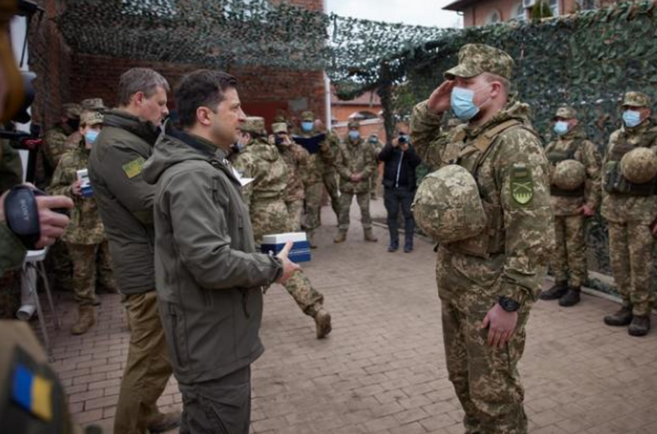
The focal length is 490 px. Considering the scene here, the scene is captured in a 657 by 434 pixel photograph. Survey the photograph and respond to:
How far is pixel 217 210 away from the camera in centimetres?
195

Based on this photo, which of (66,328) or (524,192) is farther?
(66,328)

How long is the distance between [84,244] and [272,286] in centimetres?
250

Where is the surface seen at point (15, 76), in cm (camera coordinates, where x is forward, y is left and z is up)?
(74, 47, 21)

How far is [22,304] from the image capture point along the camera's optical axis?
496 centimetres

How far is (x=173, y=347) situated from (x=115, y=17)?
6.08 meters

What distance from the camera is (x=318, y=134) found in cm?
876

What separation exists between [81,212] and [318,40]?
4632 mm

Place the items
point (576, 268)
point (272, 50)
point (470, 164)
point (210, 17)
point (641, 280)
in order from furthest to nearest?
point (272, 50) → point (210, 17) → point (576, 268) → point (641, 280) → point (470, 164)

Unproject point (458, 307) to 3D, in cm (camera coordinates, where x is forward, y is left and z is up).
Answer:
(256, -68, -47)

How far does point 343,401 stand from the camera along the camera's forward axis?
3.49 m

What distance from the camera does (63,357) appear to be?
4328 millimetres

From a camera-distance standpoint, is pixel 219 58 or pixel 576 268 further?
pixel 219 58

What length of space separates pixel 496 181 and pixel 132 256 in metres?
1.96

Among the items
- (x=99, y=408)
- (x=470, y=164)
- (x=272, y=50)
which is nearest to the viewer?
(x=470, y=164)

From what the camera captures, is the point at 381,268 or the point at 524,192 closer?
the point at 524,192

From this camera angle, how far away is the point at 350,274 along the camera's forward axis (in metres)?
6.94

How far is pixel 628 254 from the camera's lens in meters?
4.73

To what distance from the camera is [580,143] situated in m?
5.25

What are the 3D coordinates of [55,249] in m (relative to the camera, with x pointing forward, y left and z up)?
(6.14, 3.41, -0.40)

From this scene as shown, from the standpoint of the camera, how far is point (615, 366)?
3924 mm

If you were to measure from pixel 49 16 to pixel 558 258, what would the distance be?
287 inches

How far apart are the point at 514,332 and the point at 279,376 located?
2122mm
